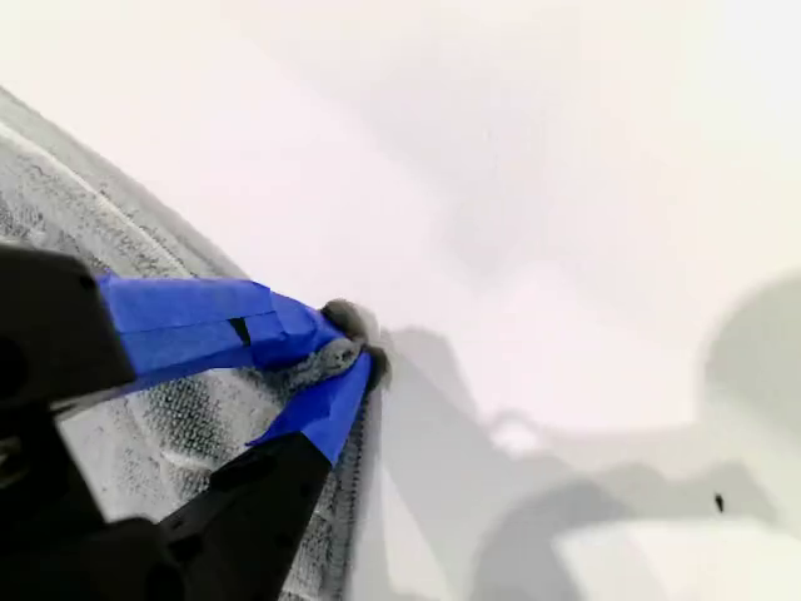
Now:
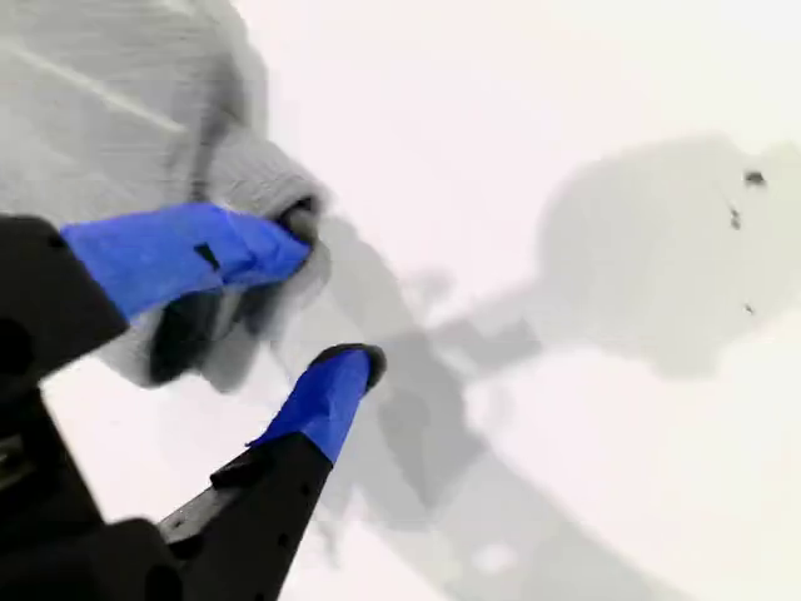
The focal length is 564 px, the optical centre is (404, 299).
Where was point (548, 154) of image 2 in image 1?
out of view
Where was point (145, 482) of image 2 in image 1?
out of view
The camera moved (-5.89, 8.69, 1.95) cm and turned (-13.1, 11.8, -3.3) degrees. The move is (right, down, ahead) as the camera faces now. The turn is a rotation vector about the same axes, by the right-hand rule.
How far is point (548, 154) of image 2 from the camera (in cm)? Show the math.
Match in image 1: out of view, so can't triangulate
Depth by eye ≈ 13.9 cm
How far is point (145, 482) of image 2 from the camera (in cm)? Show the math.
Match in image 1: out of view, so can't triangulate
Depth by eye ≈ 19.6 cm
